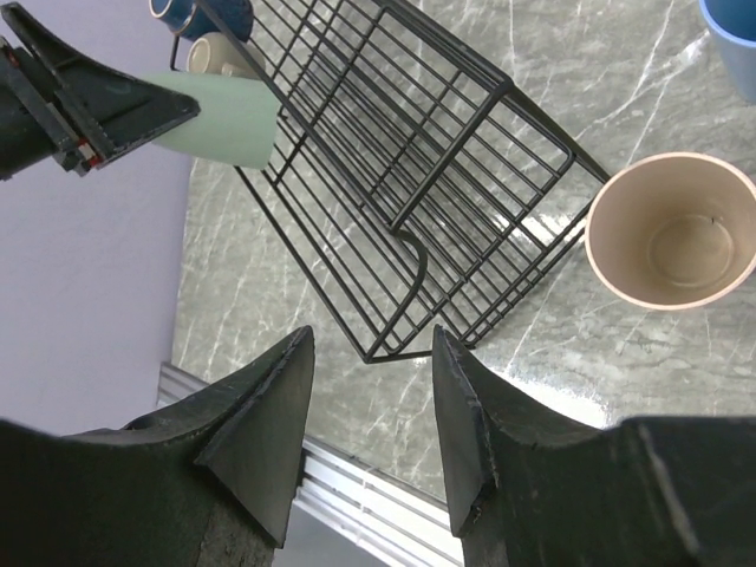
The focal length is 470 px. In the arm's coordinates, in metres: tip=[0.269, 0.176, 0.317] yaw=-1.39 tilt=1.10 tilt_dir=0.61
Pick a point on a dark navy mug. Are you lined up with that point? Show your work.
Dark navy mug: pixel (195, 18)
Spot straight below the gripper: (613, 324)
Error right in the image ≈ -0.295 m
Error up in the image ≈ 0.279 m
Image right, in the arm's axes = (cos(yaw), sin(yaw)) = (cos(-1.39), sin(-1.39)) = (0.180, -0.984)
Image up, in the arm's axes = (-sin(yaw), cos(yaw)) = (0.984, 0.180)
Move = error right × image right + error up × image up = -0.295 × (0.180, -0.984) + 0.279 × (0.984, 0.180) = (0.221, 0.340) m
New position = tip + move = (0.269, 0.176) + (0.221, 0.340) = (0.490, 0.516) m
Distance to move = √(0.221² + 0.340²) = 0.406 m
Lined up (within 0.02 m)? 0.406 ≥ 0.02, so no
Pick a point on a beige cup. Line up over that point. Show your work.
Beige cup: pixel (670, 230)
Spot straight below the gripper: (613, 324)
Error right in the image ≈ 0.044 m
Error up in the image ≈ 0.073 m
Image right, in the arm's axes = (cos(yaw), sin(yaw)) = (cos(-1.39), sin(-1.39)) = (0.180, -0.984)
Image up, in the arm's axes = (-sin(yaw), cos(yaw)) = (0.984, 0.180)
Move = error right × image right + error up × image up = 0.044 × (0.180, -0.984) + 0.073 × (0.984, 0.180) = (0.080, -0.030) m
New position = tip + move = (0.269, 0.176) + (0.080, -0.030) = (0.349, 0.146) m
Distance to move = √(0.080² + (-0.030)²) = 0.085 m
Lined up before moving (within 0.02 m)? 0.085 ≥ 0.02, so no
